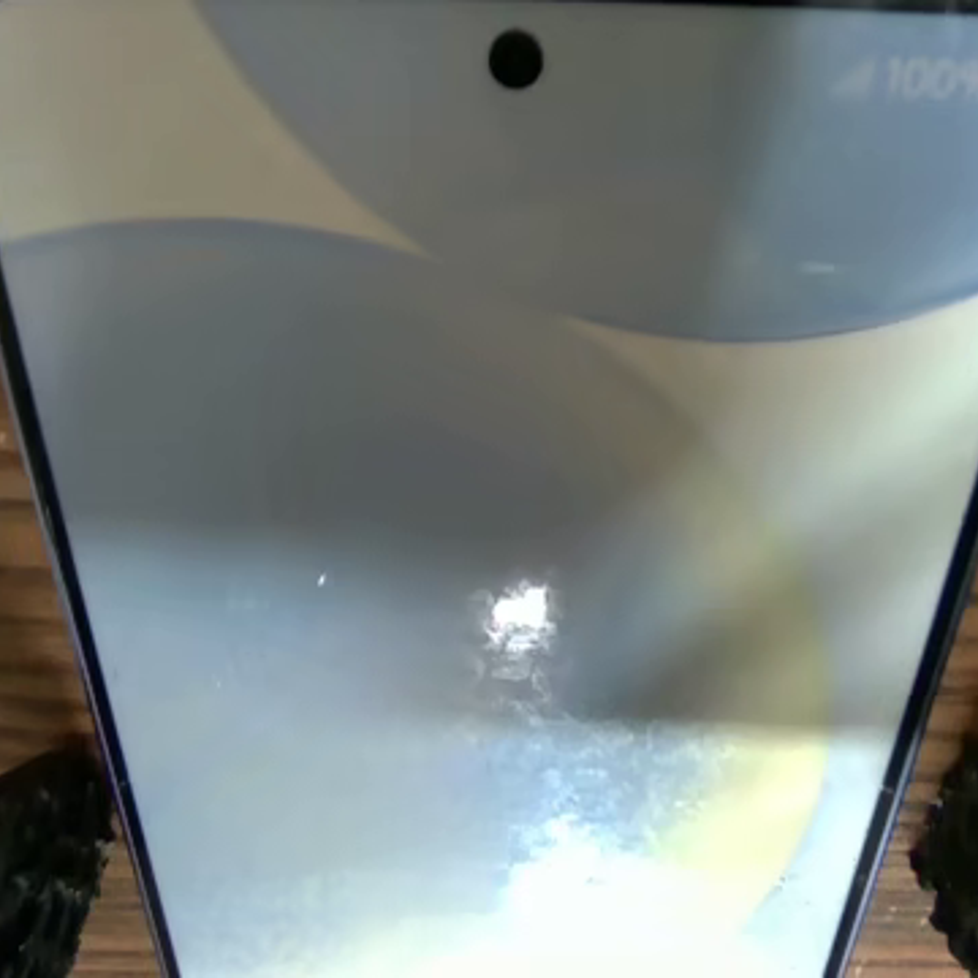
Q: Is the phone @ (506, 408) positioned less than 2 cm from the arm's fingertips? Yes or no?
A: no
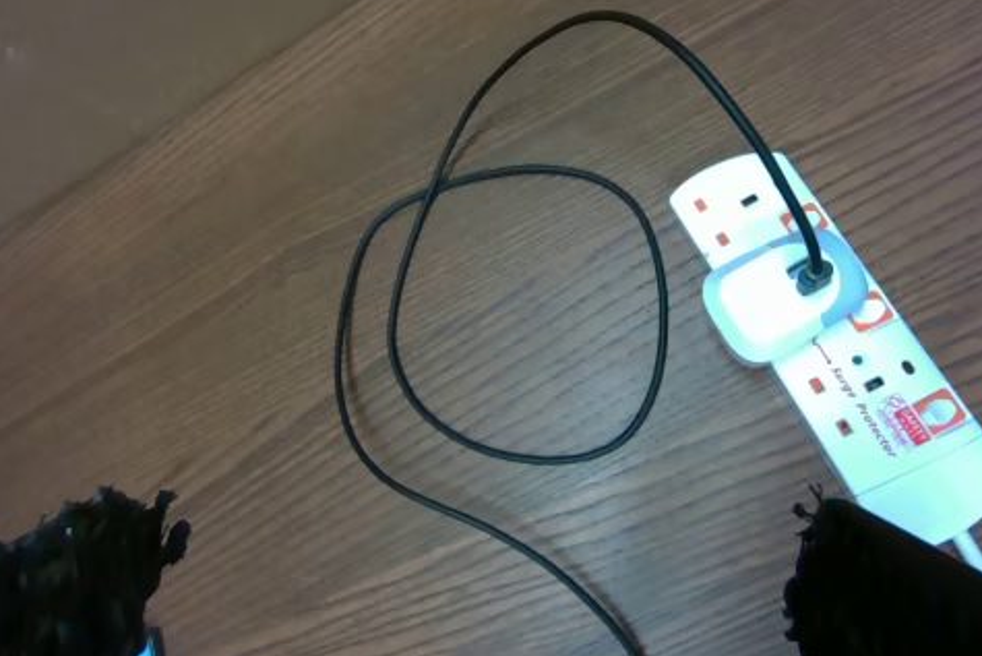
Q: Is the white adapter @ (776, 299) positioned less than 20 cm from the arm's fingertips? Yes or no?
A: no
